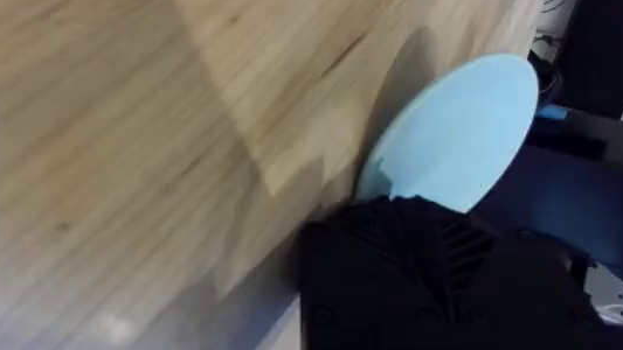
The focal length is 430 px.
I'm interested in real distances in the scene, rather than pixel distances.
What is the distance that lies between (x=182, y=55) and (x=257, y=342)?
11.2cm

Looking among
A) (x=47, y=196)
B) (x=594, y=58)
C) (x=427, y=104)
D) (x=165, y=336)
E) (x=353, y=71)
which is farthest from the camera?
(x=594, y=58)

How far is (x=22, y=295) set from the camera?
65 mm

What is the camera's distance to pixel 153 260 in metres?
0.090

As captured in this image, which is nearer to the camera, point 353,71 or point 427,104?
point 353,71

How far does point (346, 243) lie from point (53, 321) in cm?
10.0

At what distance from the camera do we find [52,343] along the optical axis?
0.073m

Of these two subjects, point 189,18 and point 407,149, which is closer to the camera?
point 189,18

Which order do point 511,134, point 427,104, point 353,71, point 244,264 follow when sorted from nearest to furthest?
1. point 244,264
2. point 353,71
3. point 427,104
4. point 511,134

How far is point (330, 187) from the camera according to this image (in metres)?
0.161

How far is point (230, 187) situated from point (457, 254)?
9.0 centimetres

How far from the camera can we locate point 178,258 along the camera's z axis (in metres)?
0.097

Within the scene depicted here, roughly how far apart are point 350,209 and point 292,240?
3.3 cm

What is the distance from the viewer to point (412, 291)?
0.451 feet

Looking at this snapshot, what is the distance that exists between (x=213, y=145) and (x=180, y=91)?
0.68 inches

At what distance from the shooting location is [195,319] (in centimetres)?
11.2

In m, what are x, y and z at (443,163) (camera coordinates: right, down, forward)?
(0.062, -0.005, 0.205)

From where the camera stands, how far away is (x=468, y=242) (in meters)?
0.162

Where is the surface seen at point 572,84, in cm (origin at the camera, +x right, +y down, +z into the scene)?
(120.8, -42.1, 203.9)

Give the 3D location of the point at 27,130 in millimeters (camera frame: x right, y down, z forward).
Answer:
(-40, -6, 58)

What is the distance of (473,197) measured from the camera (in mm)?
224

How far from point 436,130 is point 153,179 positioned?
0.455 feet

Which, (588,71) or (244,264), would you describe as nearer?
(244,264)
